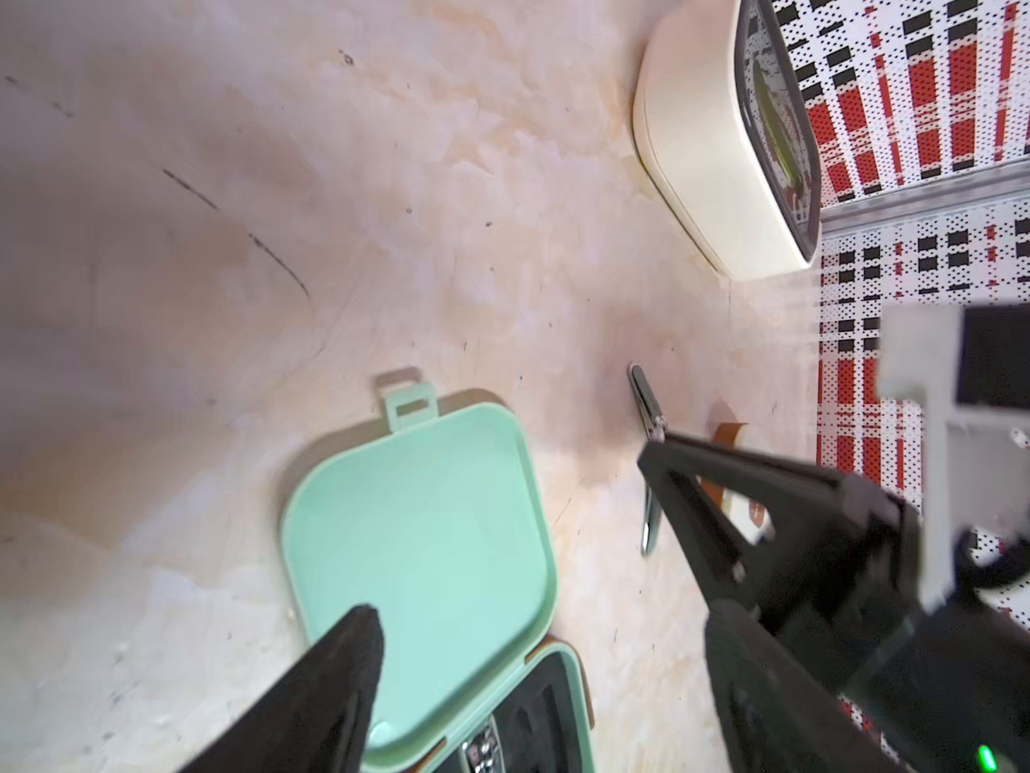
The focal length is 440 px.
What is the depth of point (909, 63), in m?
0.480
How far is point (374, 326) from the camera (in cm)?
16.1
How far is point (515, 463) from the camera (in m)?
0.209
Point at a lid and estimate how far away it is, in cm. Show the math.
Pixel: (412, 525)
Edges: (387, 436), (464, 721)
Size in pixels = sqrt((464 - 387)^2 + (721 - 436)^2) = 295 px
True size ≈ 10.8 cm
Depth = focal length * true size / size in pixels = 440 * 10.8 / 295 = 16.1 cm
